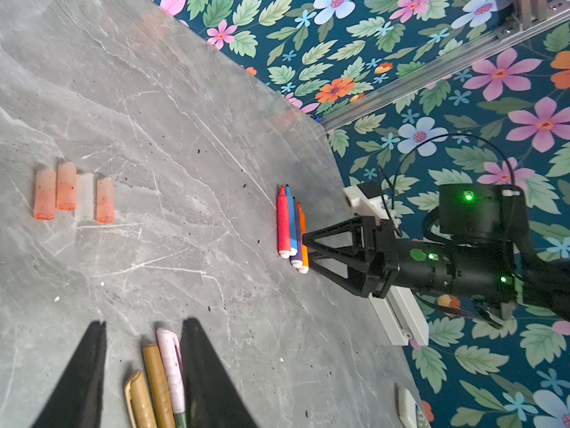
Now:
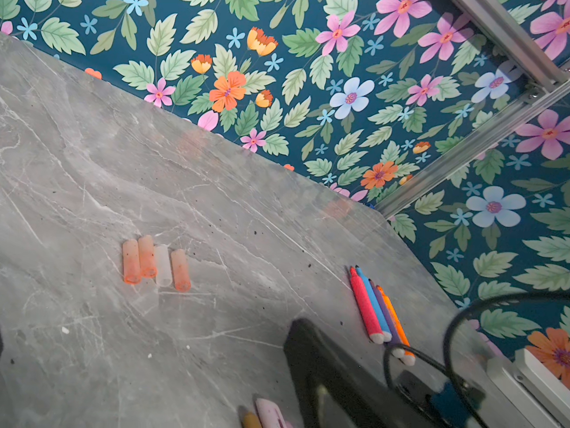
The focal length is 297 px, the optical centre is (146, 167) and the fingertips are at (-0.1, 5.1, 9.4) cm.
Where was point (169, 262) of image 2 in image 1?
[92, 193]
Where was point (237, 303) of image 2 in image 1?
[163, 231]
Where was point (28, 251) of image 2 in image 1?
out of view
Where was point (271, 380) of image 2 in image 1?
[182, 303]
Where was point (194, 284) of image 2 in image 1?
[119, 214]
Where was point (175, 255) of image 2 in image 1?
[101, 184]
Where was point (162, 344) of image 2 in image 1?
[73, 284]
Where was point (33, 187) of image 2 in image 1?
out of view
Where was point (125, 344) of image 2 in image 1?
[28, 290]
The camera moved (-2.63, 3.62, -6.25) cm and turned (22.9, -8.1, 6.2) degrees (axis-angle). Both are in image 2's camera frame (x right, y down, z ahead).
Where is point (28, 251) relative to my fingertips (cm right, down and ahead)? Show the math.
In image 1: out of view, so can't triangulate
Estimated depth ≈ 24.3 cm
Right of the camera ≈ -9.7 cm
Down from the camera ≈ 6.4 cm
From the fingertips = (right, down, depth) - fingertips = (-9.7, 6.4, 24.3) - (-0.1, 5.1, 9.4) = (-9.6, 1.3, 14.9) cm
Would the fingertips close on that exact spot? no
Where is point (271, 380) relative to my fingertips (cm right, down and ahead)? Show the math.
In image 1: (182, 303)
Lens distortion: small
With the camera's turn undone = (182, 303) rotated by (-22.9, 8.1, -6.2) degrees = (276, 491)
Disparity in y = 491 - 380 = 111 px
Pixels from centre = 491 - 167 = 324 px
Depth = (focal length · move down - pixels from centre · move ahead) / disparity = (297 · 3.62 - 324 · (-6.25)) / 111 = (1075.14 - (-2025)) / 111 = 3100.14 / 111 = 27.9 cm
Right of the camera ≈ 11.9 cm
Down from the camera ≈ 18.7 cm
From the fingertips = (right, down, depth) - fingertips = (11.9, 18.7, 27.9) - (-0.1, 5.1, 9.4) = (12.0, 13.6, 18.5) cm
Would the fingertips close on that exact spot? no
